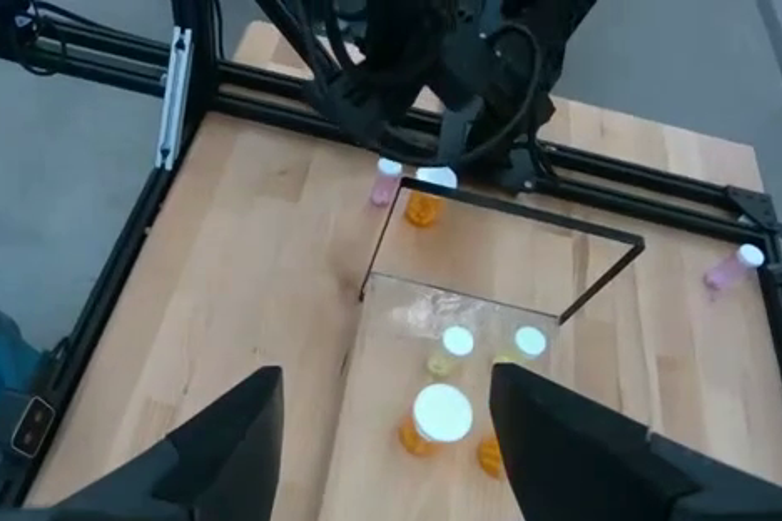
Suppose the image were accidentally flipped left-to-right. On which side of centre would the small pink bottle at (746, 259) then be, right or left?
left

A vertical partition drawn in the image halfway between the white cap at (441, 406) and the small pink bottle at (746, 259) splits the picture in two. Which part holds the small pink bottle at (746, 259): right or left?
right

